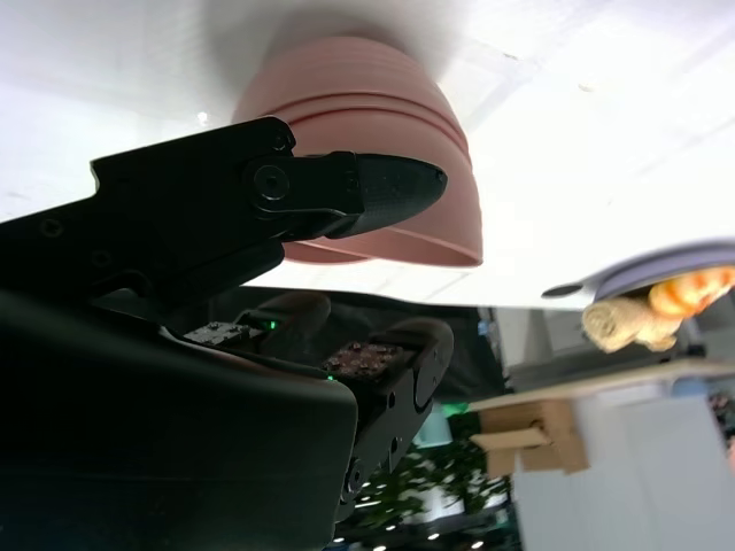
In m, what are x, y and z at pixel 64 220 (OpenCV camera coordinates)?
(-0.046, -0.009, 0.068)

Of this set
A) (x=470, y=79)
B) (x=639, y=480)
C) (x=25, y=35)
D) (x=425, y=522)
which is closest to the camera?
(x=25, y=35)

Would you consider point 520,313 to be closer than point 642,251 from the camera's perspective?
No

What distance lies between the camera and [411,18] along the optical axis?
21.1 centimetres

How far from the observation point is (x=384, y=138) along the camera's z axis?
0.167 m

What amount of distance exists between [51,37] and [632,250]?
57.8cm

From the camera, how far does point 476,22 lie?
0.711 feet

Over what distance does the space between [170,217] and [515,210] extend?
0.379m

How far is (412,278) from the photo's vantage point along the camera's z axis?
0.559 m

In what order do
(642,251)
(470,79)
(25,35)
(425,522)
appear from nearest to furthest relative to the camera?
(25,35) < (470,79) < (642,251) < (425,522)

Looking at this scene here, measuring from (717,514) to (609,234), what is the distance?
173.7 cm

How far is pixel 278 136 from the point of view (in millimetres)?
97

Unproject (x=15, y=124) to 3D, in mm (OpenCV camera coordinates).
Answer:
(-191, -83, 241)

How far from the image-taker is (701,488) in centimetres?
164.3

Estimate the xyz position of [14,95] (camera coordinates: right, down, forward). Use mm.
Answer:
(-178, -91, 224)

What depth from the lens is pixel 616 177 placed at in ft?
1.239

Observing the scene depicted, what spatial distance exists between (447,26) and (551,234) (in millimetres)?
309

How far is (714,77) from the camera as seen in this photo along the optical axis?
27.5 centimetres

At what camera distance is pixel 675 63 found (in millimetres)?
259

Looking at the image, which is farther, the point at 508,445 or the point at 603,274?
the point at 508,445

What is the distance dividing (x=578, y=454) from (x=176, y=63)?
215.2 cm

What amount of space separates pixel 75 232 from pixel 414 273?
0.482 m

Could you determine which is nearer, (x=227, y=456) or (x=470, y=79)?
(x=227, y=456)
